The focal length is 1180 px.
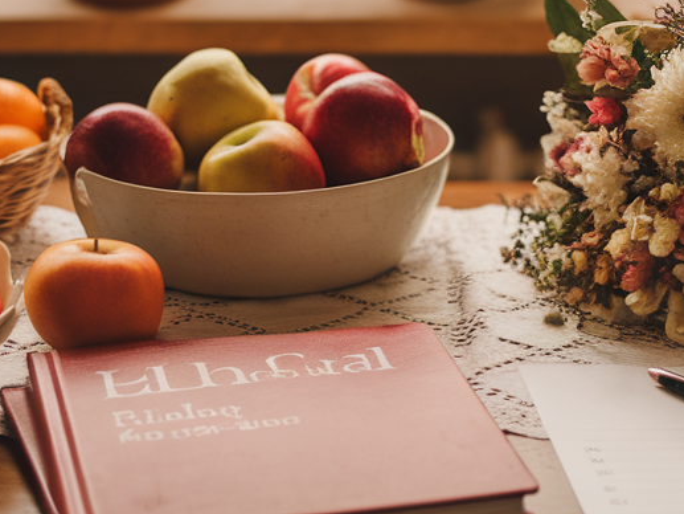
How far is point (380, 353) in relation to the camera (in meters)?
0.81

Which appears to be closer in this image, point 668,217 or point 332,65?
point 668,217

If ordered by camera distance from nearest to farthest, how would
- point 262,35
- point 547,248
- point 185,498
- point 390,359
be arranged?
point 185,498, point 390,359, point 547,248, point 262,35

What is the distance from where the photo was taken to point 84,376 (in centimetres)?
77

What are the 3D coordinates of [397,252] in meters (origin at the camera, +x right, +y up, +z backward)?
(0.05, 0.00, -0.97)

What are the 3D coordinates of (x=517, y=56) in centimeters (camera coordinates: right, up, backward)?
(28, 32, -184)

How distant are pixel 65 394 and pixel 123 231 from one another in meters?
0.22

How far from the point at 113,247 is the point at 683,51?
42cm

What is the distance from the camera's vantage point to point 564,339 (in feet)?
2.86

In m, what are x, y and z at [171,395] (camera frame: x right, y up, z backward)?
(-0.10, -0.09, -0.75)

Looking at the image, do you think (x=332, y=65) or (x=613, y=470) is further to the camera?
(x=332, y=65)

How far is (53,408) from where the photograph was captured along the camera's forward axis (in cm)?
74

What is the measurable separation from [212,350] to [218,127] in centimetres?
23

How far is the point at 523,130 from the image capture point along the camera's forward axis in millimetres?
1836

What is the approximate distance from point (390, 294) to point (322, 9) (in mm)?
745

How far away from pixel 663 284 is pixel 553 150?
0.15 metres

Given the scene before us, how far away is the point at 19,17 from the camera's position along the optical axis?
5.19 ft

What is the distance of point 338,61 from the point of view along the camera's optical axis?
40.3 inches

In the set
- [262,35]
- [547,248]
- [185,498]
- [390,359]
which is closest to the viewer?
[185,498]

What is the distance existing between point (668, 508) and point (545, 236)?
0.31 metres

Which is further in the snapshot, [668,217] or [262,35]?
[262,35]

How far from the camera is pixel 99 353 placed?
806 mm

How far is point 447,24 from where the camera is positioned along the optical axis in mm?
1561
